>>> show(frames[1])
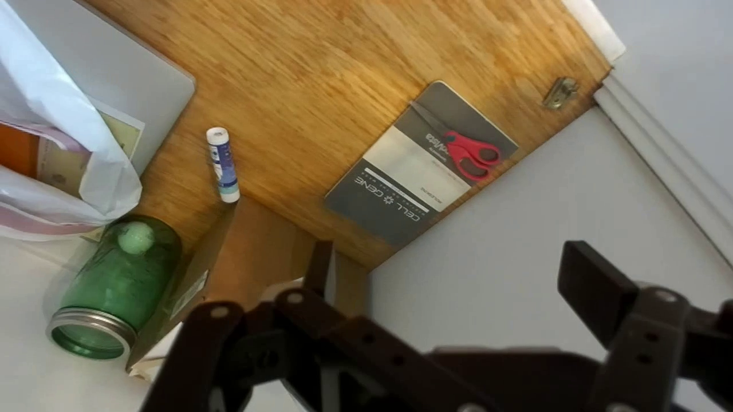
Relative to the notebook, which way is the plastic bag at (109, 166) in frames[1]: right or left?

Left.

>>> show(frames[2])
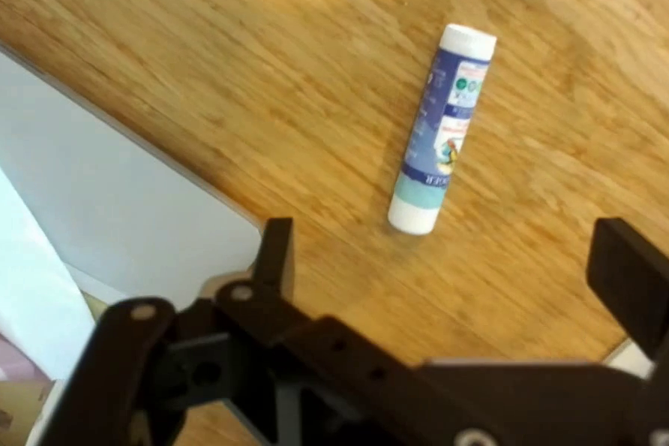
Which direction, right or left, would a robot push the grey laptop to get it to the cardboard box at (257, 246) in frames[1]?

Right.

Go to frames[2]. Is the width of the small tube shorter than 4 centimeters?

Yes.

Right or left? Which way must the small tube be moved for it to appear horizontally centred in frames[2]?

Left.

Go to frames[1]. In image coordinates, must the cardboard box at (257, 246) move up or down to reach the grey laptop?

Up.

